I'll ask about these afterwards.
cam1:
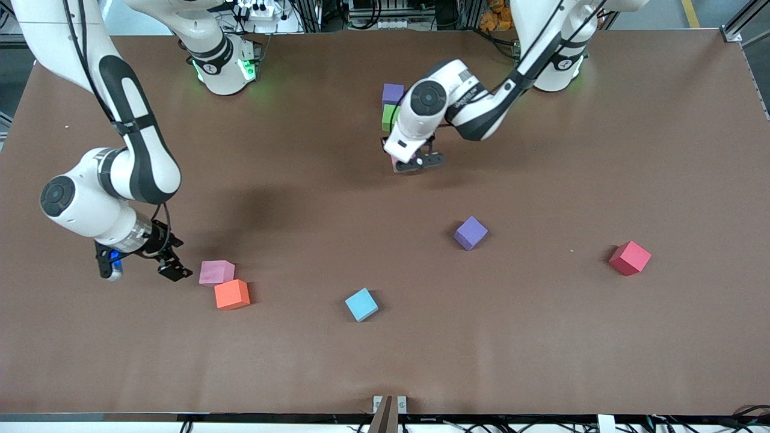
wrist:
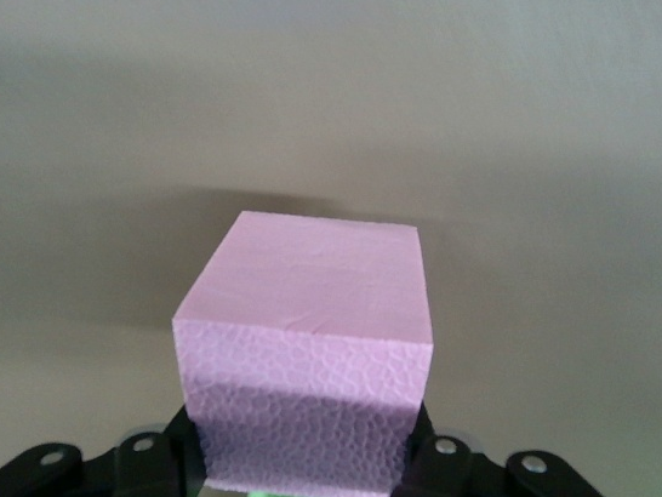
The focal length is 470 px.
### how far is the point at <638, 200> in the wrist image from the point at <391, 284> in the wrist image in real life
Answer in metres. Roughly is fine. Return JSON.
{"result_m": 0.16}

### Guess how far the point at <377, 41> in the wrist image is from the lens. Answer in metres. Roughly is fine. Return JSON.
{"result_m": 0.18}

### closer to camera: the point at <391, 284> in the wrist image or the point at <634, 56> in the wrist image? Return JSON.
{"result": "point at <391, 284> in the wrist image"}

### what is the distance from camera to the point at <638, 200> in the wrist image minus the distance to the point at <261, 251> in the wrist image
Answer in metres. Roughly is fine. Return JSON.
{"result_m": 0.08}

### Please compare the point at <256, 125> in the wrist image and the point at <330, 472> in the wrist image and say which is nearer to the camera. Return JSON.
{"result": "point at <330, 472> in the wrist image"}

